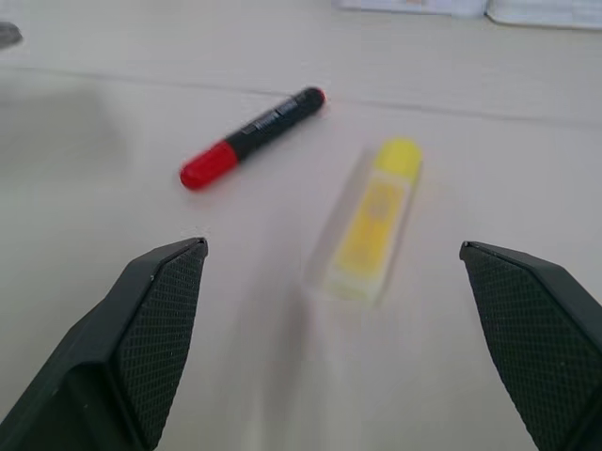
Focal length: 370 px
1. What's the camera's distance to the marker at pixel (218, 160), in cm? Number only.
20.4
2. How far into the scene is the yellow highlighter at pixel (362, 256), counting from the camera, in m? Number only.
0.166
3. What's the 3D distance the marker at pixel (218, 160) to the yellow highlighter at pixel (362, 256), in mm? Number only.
96
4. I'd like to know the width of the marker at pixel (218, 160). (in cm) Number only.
1.5
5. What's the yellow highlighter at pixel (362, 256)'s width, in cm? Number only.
2.3
